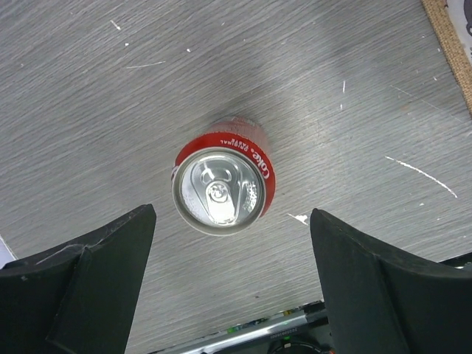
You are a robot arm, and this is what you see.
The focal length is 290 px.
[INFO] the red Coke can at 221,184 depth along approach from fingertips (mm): 18
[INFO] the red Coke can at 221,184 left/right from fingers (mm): 6 left
